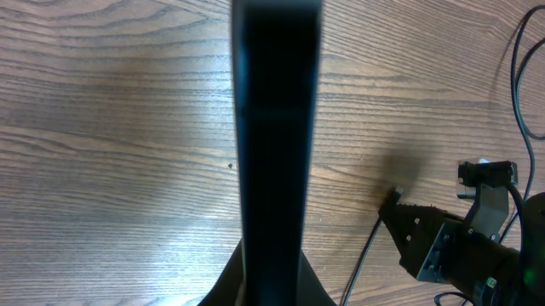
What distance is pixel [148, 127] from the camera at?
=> Approximately 250mm.
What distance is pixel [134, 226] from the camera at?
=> Approximately 264mm.
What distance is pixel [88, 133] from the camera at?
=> Approximately 235mm.
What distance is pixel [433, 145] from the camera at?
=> Approximately 365mm.
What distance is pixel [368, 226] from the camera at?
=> Approximately 358mm.
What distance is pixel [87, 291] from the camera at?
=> Approximately 262mm.
